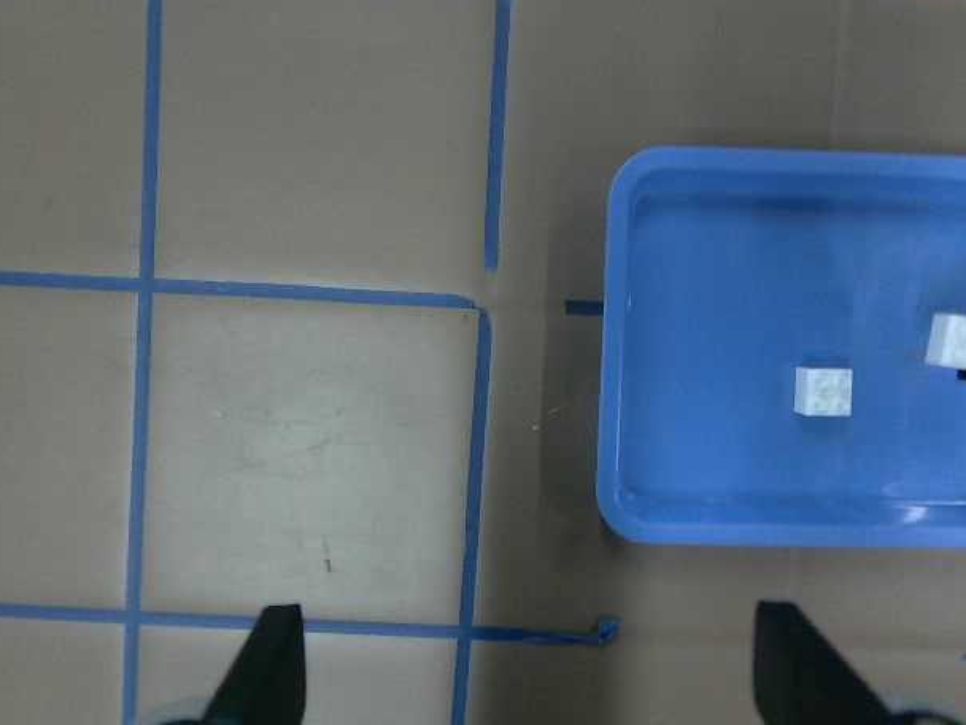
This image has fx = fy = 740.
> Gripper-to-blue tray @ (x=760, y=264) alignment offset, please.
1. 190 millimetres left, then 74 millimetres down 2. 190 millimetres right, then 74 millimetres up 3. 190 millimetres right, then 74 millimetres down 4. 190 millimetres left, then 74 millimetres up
2. 190 millimetres right, then 74 millimetres up
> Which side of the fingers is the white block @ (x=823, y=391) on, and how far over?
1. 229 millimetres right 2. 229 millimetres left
1. 229 millimetres right
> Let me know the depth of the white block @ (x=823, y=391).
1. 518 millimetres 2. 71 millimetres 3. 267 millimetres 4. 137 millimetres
1. 518 millimetres
